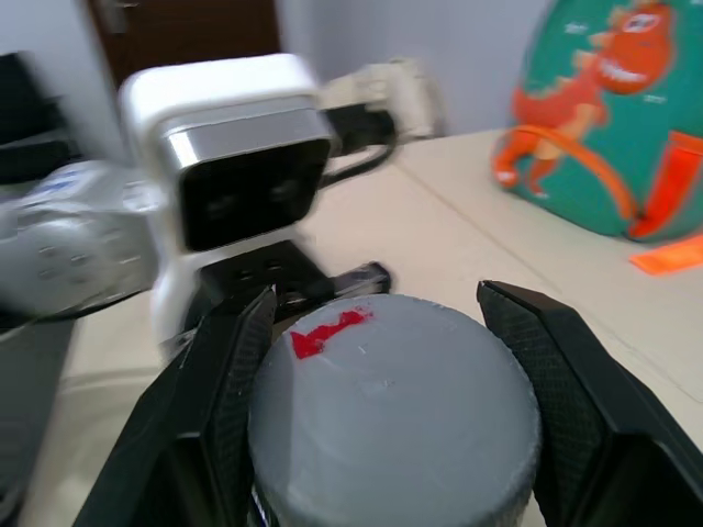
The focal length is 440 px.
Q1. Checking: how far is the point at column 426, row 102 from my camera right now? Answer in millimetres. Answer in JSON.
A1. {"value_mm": 1015}

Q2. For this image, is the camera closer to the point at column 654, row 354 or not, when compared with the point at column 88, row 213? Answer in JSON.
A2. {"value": false}

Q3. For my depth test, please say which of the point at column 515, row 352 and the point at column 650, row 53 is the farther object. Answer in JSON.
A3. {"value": "point at column 650, row 53"}

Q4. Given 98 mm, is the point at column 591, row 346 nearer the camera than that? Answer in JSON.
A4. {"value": true}

